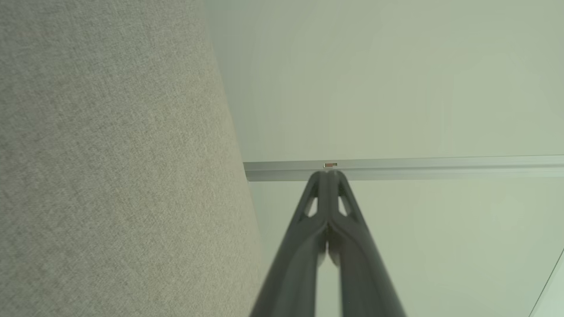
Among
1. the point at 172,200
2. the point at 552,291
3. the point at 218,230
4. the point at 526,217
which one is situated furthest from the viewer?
the point at 552,291

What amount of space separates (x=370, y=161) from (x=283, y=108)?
0.27m

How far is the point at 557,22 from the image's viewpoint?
49.0 centimetres

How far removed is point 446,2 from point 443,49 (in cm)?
9.0

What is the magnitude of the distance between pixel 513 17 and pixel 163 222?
693 mm

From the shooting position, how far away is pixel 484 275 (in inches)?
32.80

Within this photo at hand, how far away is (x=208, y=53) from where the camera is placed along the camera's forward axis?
0.35m

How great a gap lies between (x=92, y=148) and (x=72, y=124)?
18mm

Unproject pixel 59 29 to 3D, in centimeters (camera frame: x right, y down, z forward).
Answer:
(-12.3, -7.2, 17.0)

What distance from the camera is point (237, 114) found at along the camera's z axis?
2.432ft

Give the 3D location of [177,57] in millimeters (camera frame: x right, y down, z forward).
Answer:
(-97, -96, 284)

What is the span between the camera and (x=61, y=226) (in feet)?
0.55

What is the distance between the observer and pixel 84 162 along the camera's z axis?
182 mm

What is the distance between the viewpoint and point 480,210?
2.382ft

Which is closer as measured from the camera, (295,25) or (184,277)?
(184,277)

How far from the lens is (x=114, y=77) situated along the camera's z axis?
0.679ft

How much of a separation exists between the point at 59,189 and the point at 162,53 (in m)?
0.14

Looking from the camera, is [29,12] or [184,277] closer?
[29,12]

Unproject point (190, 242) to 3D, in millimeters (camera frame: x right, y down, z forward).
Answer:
(-87, 81, 287)

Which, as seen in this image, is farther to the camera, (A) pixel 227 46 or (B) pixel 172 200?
(A) pixel 227 46

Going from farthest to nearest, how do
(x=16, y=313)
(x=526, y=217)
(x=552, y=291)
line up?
1. (x=552, y=291)
2. (x=526, y=217)
3. (x=16, y=313)

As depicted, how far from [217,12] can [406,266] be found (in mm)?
895

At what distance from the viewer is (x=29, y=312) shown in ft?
0.48
